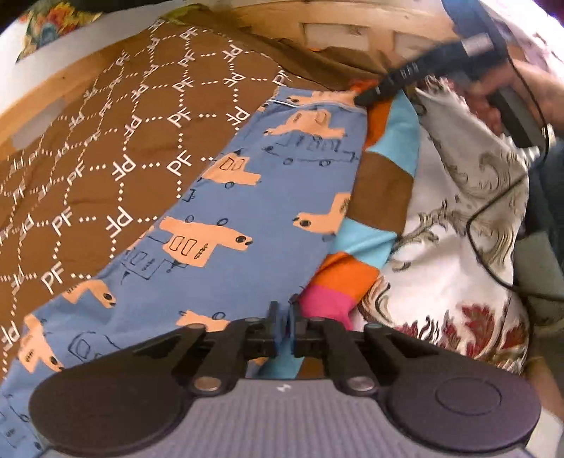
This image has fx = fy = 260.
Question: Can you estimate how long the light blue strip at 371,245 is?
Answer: 4.3 centimetres.

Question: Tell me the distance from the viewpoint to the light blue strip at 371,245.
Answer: 18.8 centimetres.

